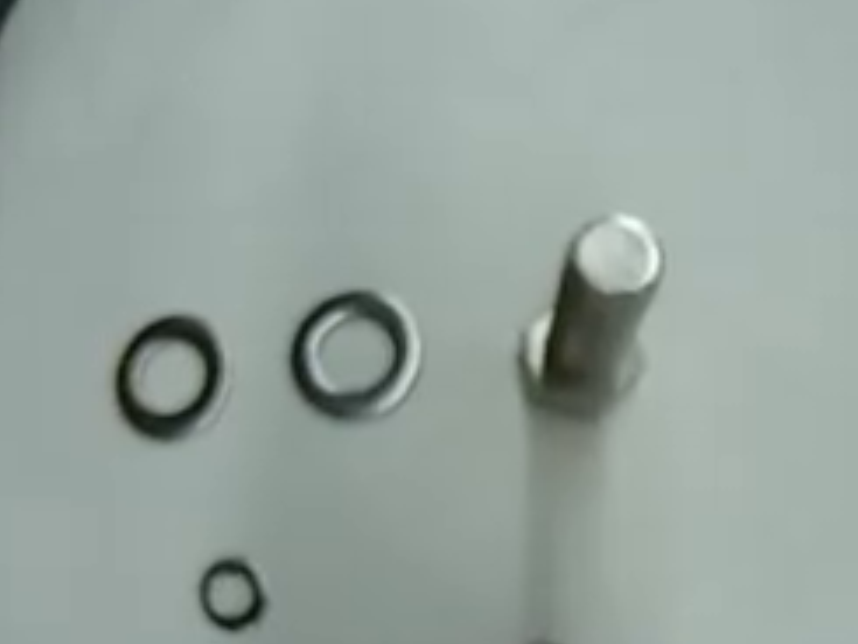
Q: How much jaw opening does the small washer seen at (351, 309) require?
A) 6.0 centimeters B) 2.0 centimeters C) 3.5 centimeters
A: C)
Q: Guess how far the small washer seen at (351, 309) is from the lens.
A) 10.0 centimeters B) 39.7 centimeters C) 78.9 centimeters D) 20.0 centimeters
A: D)
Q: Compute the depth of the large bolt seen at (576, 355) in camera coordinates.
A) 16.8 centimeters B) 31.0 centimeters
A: A)
